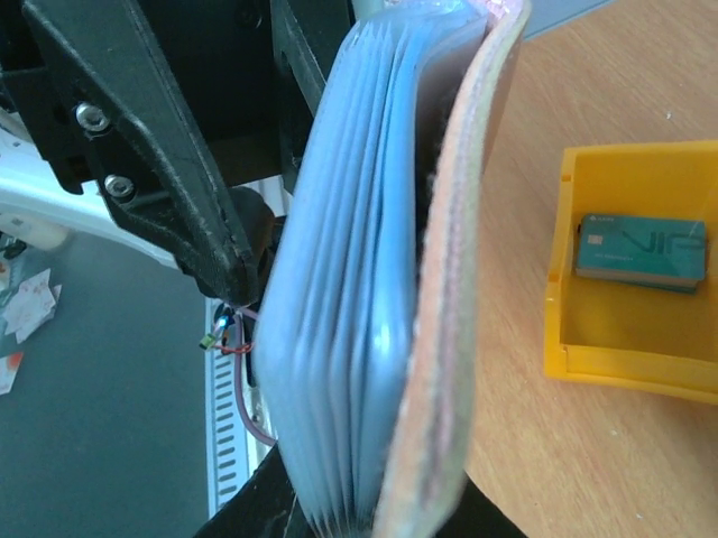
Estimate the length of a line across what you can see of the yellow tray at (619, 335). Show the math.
Physical size ≈ 17.9 cm
Edges: (631, 145), (631, 387)
Size in the image = 387 - 145 = 242 px
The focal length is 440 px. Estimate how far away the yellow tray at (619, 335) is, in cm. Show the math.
Distance = focal length * physical size / size in the image = 440 * 17.9 / 242 = 32.5 cm
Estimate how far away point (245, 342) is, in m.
0.45
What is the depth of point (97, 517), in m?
0.42
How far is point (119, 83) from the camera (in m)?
0.09
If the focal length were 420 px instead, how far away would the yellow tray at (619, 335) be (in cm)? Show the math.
Distance = focal length * physical size / size in the image = 420 * 17.9 / 242 = 31.1 cm
